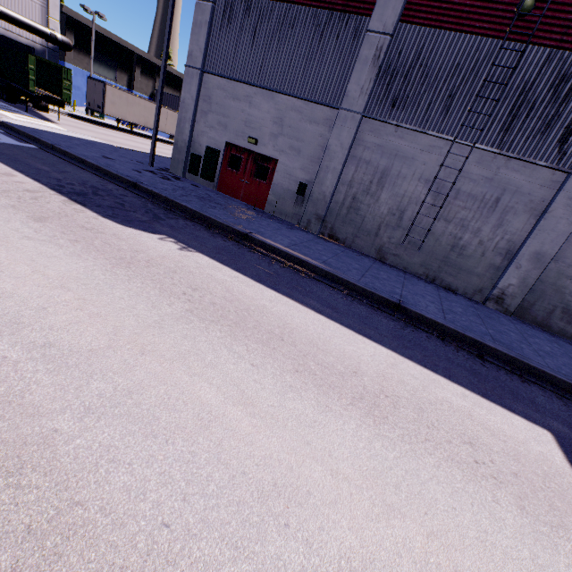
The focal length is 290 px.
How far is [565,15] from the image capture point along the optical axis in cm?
841

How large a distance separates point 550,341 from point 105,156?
19.0 metres

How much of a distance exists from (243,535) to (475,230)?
38.6ft

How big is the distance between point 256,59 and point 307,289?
36.8 ft

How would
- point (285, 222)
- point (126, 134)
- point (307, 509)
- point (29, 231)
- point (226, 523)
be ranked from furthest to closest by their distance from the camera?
point (126, 134) → point (285, 222) → point (29, 231) → point (307, 509) → point (226, 523)

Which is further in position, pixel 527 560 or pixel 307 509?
pixel 527 560

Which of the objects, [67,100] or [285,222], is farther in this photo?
[67,100]

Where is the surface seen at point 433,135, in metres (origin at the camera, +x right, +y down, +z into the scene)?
(5.29, -5.38, 10.22)

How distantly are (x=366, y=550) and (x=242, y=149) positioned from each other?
14522mm

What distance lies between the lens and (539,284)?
10125 millimetres

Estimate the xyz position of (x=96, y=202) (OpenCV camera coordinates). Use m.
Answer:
(-5.32, -2.34, 8.02)

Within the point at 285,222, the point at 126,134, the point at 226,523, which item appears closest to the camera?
the point at 226,523

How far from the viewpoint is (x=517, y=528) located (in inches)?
119

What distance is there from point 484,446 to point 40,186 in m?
11.3

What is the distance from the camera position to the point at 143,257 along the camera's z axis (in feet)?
19.3

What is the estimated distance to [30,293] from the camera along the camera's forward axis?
3.87 m

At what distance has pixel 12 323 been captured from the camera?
3318 millimetres

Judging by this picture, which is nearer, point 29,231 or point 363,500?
point 363,500

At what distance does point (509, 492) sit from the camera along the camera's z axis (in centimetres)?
343

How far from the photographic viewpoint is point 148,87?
4791cm

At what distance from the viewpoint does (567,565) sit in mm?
2838

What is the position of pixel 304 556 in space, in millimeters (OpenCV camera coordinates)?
(142, 2094, 2215)

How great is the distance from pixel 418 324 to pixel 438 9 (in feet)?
34.7
